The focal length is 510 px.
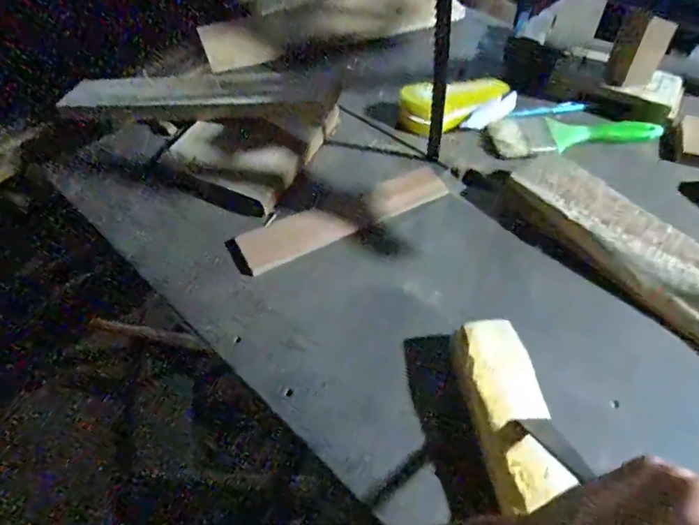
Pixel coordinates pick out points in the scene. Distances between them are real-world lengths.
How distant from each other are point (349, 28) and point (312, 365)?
0.503 metres

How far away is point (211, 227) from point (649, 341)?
410 mm

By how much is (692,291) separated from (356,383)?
295 millimetres

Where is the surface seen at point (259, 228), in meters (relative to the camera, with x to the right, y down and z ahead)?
(-0.092, -0.034, 0.514)

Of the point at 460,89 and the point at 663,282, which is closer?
the point at 663,282

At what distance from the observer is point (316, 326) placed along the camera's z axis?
0.455m

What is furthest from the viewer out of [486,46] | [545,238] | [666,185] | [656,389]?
[486,46]

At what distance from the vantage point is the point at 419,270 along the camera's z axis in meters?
0.490

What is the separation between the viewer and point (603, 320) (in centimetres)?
45.1

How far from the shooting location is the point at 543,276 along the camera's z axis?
1.574 ft

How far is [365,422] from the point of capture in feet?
1.308

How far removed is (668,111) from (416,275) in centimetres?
37.1

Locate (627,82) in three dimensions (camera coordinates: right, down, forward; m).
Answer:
(0.327, -0.212, 0.596)

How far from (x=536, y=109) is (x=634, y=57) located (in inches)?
4.51

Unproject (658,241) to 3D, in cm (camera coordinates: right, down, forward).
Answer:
(27.7, -1.8, 45.4)

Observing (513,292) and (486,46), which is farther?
(486,46)

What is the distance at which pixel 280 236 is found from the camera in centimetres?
51.4

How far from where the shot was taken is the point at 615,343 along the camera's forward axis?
440 mm

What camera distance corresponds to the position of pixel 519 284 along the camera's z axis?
0.477 meters

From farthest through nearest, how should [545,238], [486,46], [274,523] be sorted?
[486,46] > [545,238] > [274,523]

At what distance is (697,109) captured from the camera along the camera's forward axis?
0.660 meters

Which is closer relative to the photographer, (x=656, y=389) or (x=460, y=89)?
(x=656, y=389)

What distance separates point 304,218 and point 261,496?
0.275m
